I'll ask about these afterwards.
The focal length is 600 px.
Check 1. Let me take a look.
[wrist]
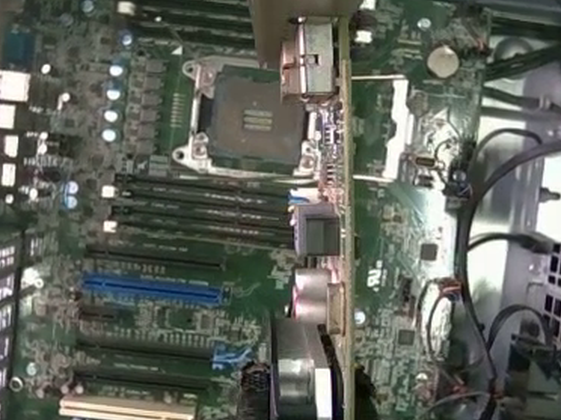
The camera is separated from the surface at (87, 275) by 0.38 m.
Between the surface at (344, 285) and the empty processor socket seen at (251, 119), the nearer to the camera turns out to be the surface at (344, 285).
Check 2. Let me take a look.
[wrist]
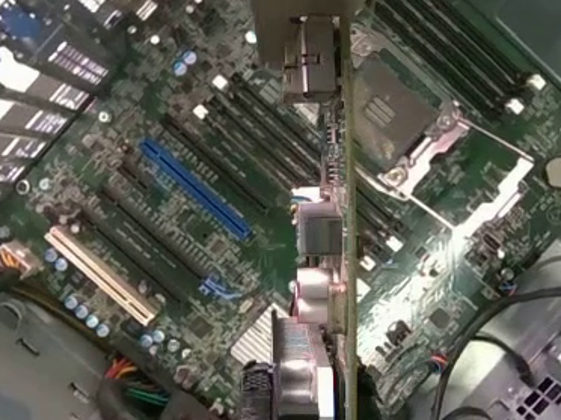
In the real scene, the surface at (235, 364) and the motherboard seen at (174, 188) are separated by 0.12 m, point to point.
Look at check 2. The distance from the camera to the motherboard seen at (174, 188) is 0.38 m.
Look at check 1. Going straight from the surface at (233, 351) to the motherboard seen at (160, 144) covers 0.14 m.
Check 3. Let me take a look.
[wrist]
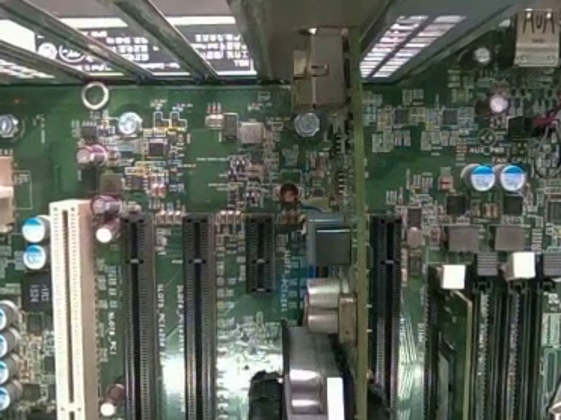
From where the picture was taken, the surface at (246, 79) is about 0.19 m away.
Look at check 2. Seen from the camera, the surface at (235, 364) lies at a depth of 0.39 m.
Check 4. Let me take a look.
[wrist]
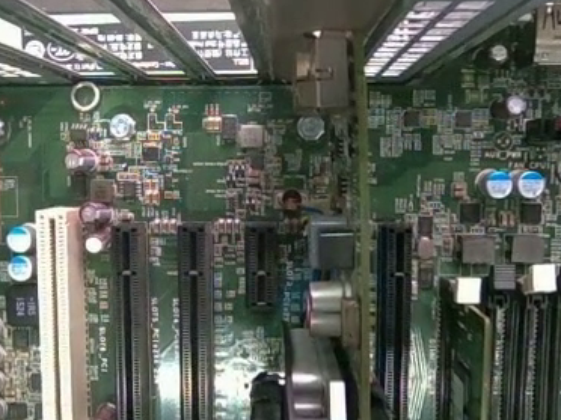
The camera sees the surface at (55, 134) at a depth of 0.18 m.
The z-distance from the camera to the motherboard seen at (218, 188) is 0.18 m.
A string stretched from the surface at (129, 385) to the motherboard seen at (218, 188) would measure 0.07 m.
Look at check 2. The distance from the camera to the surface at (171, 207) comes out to 0.38 m.
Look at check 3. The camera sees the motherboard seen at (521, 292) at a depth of 0.19 m.
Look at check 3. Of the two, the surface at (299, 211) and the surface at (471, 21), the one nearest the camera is the surface at (471, 21).
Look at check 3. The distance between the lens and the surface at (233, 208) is 0.20 m.
